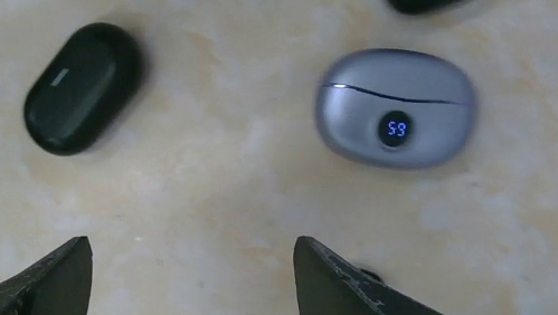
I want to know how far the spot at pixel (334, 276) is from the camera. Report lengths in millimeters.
roughly 110 millimeters
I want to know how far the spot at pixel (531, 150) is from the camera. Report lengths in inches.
roughly 8.7 inches
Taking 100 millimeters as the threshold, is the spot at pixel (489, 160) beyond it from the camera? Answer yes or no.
yes
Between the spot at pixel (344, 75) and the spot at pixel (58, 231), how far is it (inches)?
roughly 6.2 inches
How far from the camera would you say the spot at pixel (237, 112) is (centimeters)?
roughly 22.5 centimeters
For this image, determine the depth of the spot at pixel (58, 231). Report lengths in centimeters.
roughly 23.1 centimeters
